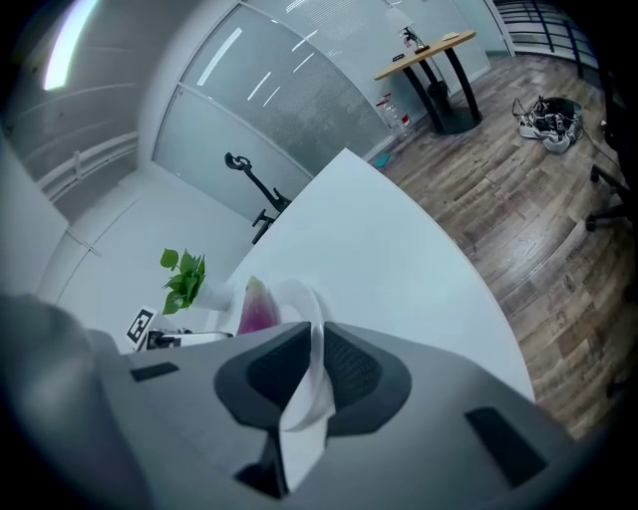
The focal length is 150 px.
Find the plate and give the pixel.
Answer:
[311, 383]

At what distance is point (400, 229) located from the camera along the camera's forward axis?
109mm

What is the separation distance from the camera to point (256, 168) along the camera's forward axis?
1677 mm

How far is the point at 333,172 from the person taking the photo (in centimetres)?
26.0

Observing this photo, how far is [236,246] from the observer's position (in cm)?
189.9

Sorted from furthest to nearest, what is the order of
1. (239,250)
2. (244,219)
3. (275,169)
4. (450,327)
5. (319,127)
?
1. (244,219)
2. (239,250)
3. (275,169)
4. (319,127)
5. (450,327)

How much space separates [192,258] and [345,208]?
41.4 cm

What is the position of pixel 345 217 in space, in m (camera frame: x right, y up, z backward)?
(0.031, 0.040, -0.170)

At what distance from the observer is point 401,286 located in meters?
0.09

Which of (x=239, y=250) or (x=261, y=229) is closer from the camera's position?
(x=261, y=229)

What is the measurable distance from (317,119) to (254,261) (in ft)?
5.79

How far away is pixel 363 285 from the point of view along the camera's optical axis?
11.2cm

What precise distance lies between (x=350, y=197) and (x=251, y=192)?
2.11 metres

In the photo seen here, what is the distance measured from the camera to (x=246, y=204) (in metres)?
2.02

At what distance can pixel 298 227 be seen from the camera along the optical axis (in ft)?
0.84

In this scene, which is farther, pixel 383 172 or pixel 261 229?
pixel 383 172

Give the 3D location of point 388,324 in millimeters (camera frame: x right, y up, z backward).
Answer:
(44, -45, -84)

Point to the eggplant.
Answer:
(256,310)

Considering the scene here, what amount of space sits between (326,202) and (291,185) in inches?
74.16
